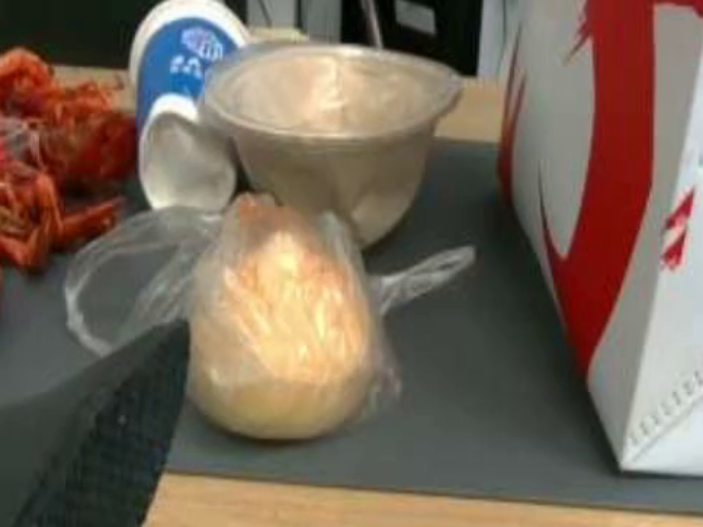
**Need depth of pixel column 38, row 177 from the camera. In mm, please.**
~407 millimetres.

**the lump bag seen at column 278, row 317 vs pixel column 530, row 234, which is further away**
Pixel column 530, row 234.

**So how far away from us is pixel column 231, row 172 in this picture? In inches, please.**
~18.1 inches.

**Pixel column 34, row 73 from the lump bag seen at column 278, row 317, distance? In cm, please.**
~40.0 centimetres.

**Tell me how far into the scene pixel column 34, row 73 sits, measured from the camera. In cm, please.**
~58.2 centimetres.

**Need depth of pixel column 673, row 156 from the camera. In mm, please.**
~236 millimetres.

